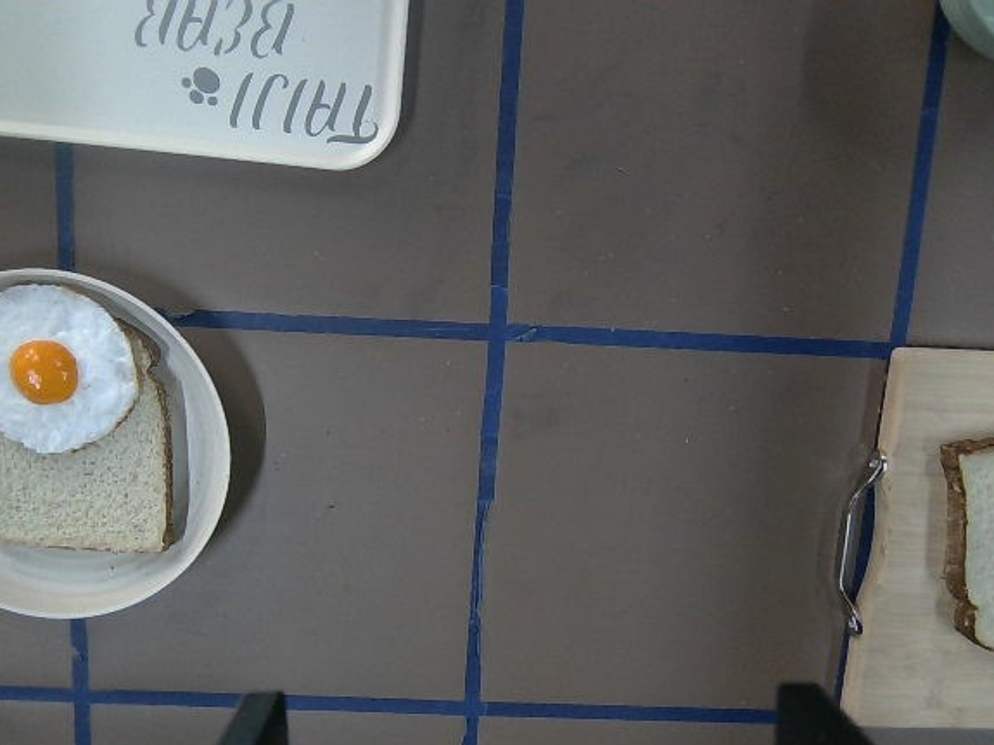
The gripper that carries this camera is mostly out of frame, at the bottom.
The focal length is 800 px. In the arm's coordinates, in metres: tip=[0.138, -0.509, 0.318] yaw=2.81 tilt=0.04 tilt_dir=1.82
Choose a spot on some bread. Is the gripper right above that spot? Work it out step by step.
Bread: at (979, 467)
Spot straight below the gripper: (476, 443)
Error right in the picture ≈ 0.291 m
Error up in the picture ≈ -0.015 m
Picture right, in the arm's axes = (cos(yaw), sin(yaw)) = (cos(2.81), sin(2.81)) = (-0.946, 0.326)
Picture up, in the arm's axes = (-sin(yaw), cos(yaw)) = (-0.326, -0.946)
Move = error right * picture right + error up * picture up = 0.291 * (-0.946, 0.326) + (-0.015) * (-0.326, -0.946) = (-0.270, 0.109) m
Goal = tip + move = (0.138, -0.509) + (-0.270, 0.109) = (-0.132, -0.400) m
Distance to move = sqrt((-0.270)^2 + 0.109^2) = 0.291 m
Lined up (within 0.02 m)? 0.291 >= 0.02, so no
